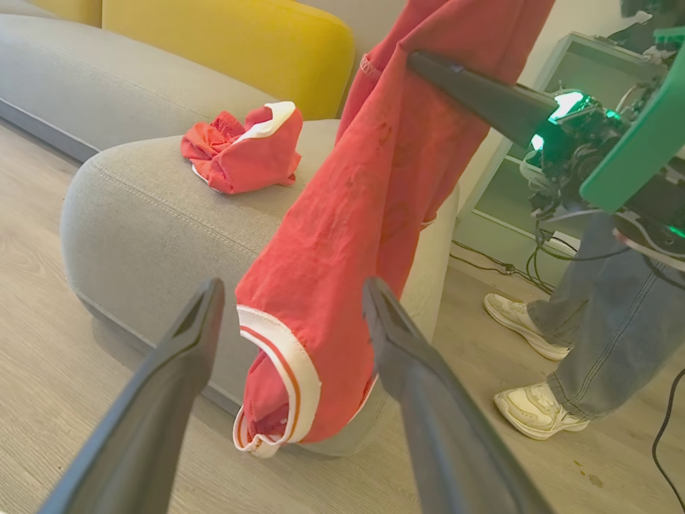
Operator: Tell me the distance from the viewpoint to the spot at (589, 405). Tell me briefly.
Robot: The range from the camera to the spot at (589, 405) is 0.795m.
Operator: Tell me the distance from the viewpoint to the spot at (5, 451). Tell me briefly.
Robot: The range from the camera to the spot at (5, 451) is 0.415m.
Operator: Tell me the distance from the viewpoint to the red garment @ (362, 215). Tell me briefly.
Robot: The range from the camera to the red garment @ (362, 215) is 0.190m.
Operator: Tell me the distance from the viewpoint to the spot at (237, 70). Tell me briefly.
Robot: The range from the camera to the spot at (237, 70) is 1.356m.
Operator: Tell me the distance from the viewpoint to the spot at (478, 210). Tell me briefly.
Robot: The range from the camera to the spot at (478, 210) is 1.624m.
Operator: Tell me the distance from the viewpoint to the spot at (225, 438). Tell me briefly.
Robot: The range from the camera to the spot at (225, 438) is 0.554m.
